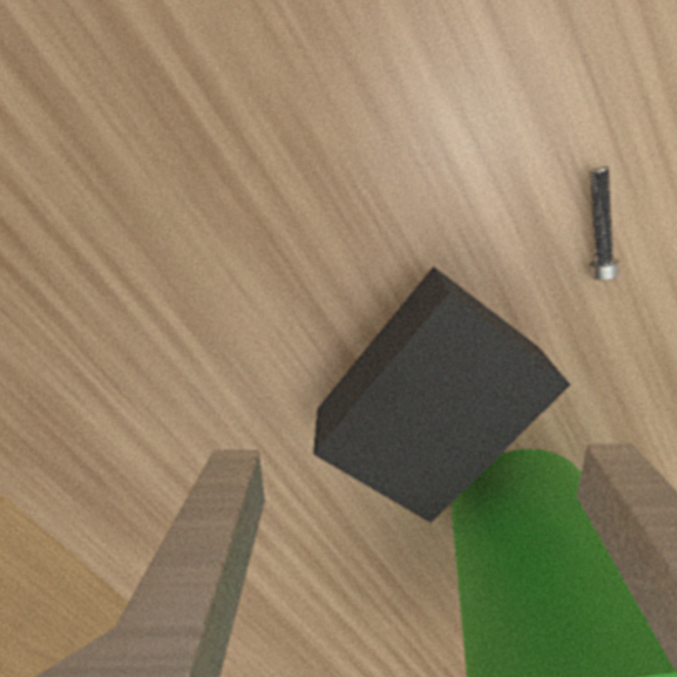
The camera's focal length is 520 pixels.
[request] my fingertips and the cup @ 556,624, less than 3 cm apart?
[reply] no
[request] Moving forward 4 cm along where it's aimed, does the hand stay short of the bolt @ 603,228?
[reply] yes
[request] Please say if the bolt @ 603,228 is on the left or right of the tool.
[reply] right
